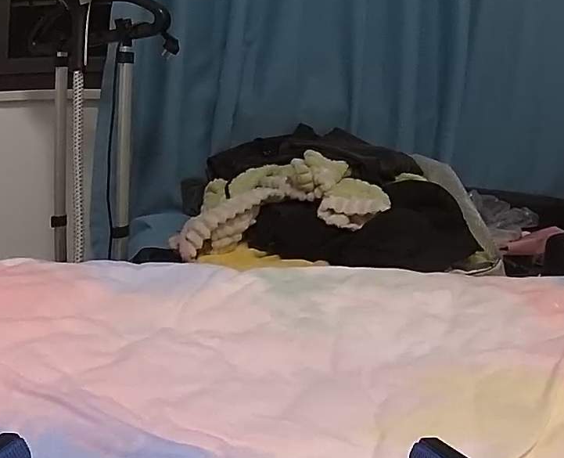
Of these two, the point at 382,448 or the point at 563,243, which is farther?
the point at 563,243

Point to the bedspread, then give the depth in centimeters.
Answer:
(148, 372), 44.3 centimeters

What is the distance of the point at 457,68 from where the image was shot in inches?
67.65

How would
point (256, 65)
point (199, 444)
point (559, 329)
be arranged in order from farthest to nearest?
point (256, 65) > point (559, 329) > point (199, 444)

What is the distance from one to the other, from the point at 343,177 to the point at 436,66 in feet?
1.96

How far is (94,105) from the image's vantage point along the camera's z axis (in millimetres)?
1348

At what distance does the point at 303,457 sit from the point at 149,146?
1.33m

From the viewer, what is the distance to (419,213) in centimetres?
131.9

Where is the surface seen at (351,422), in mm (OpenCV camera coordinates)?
(53, 140, 414)

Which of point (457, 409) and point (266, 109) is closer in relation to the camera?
point (457, 409)

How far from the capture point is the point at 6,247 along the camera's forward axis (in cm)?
159.6

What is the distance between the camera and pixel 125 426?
0.36 meters

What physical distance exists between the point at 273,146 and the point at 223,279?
105.5 centimetres

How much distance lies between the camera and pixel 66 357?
44.4 cm

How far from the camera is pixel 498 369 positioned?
52.0cm

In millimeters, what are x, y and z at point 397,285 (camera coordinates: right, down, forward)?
(144, 67, 717)

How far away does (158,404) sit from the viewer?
40.0cm

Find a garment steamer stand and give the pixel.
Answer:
[123, 122]

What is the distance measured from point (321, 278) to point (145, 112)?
3.340 ft
